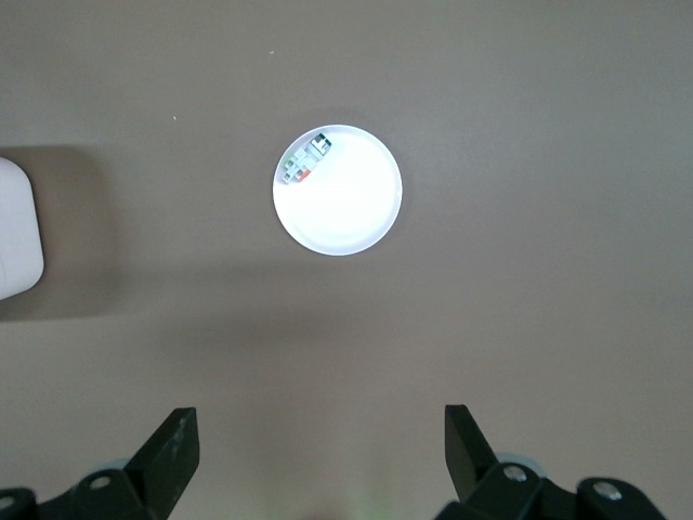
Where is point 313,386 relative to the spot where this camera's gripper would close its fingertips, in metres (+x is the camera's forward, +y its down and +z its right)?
(0.497, 0.137, -0.045)

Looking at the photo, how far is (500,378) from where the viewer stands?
0.661 m

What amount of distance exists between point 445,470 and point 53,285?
68.5 centimetres

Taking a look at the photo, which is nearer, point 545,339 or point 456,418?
point 456,418

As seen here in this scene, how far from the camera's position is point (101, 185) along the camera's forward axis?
613 mm

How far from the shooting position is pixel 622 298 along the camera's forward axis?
64.4cm

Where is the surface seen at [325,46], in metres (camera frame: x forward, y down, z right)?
(0.587, -0.304, -0.033)

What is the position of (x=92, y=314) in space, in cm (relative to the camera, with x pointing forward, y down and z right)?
(64.1, 8.2, -39.5)

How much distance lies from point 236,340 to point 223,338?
2.0cm

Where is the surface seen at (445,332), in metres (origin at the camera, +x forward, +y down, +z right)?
(0.649, 0.109, 0.150)

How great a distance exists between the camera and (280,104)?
598mm

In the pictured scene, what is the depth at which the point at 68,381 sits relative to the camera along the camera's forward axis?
65.7cm

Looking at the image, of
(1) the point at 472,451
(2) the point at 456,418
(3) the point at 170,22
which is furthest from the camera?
(3) the point at 170,22

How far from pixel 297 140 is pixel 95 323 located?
0.419 meters

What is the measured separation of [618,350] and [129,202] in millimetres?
786

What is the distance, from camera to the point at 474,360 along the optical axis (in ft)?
2.153

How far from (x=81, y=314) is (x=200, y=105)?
0.368 m

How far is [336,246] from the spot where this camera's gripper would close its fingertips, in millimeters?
465

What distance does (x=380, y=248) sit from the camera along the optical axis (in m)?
0.630

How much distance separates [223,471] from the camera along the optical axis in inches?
26.82

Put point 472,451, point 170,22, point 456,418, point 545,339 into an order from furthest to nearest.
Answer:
point 545,339, point 170,22, point 456,418, point 472,451

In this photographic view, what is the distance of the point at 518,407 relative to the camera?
26.33 inches

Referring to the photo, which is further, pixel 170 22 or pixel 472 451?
pixel 170 22

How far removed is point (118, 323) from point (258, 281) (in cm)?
22.9

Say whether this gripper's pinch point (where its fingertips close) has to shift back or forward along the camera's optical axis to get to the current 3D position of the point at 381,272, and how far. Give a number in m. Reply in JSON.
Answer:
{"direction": "forward", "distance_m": 0.471}

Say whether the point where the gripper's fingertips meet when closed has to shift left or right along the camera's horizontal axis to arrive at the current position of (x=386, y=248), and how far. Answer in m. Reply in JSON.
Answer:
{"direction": "right", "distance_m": 0.066}

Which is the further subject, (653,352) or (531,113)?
(653,352)
